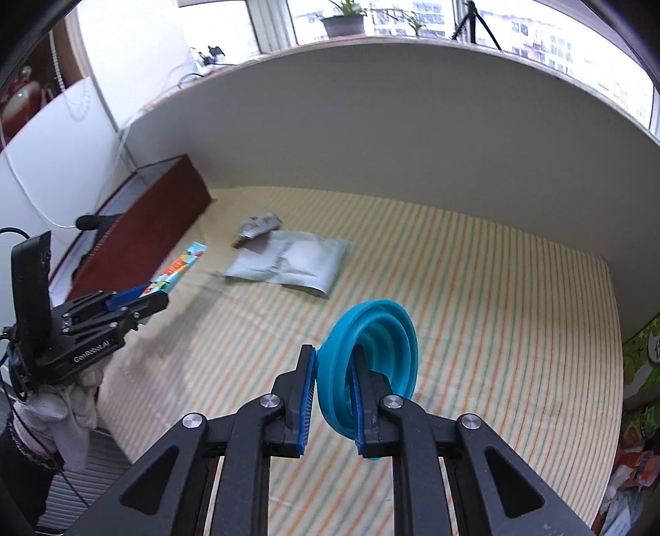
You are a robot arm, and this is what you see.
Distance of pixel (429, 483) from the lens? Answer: It's roughly 4.3 cm from the lens.
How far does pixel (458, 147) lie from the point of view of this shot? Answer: About 20.1 cm from the camera.
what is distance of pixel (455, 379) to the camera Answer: Approximately 16.8 cm.
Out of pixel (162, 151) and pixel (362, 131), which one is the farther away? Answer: The farther one is pixel (162, 151).
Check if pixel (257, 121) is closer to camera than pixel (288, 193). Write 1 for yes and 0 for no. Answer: 1
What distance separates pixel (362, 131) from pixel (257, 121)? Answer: The distance is about 14.1 cm.
